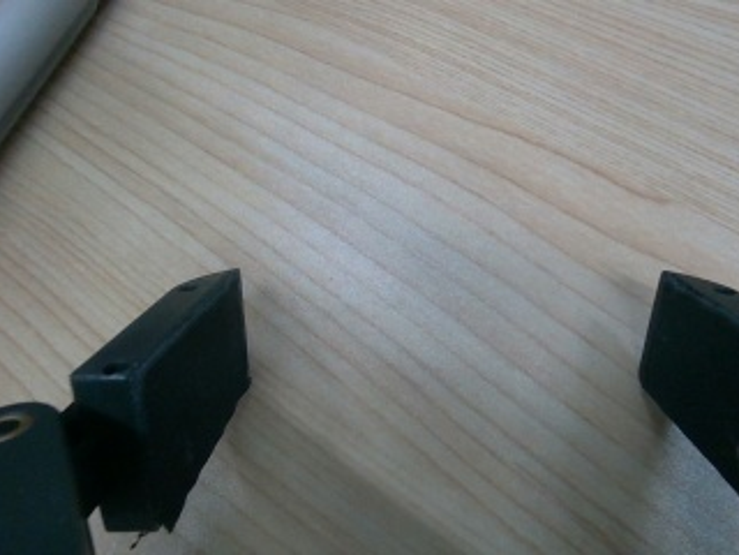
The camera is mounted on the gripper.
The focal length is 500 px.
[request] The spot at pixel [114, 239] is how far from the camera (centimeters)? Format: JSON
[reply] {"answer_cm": 12.1}
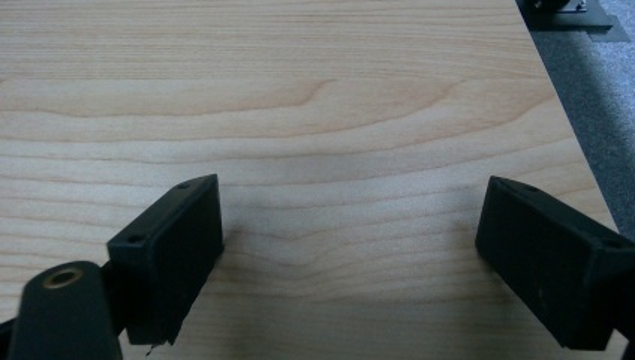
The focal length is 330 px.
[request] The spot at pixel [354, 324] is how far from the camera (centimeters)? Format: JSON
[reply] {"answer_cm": 9.2}
